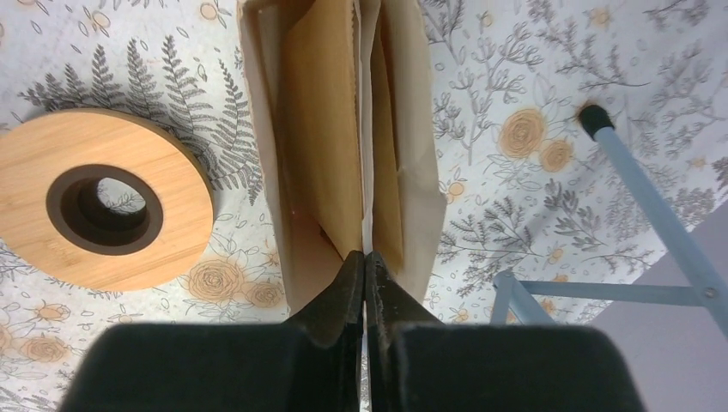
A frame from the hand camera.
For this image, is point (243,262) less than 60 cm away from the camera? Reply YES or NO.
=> YES
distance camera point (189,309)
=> 29.7 cm
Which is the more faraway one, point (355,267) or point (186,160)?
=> Point (186,160)
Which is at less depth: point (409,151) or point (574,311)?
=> Point (409,151)
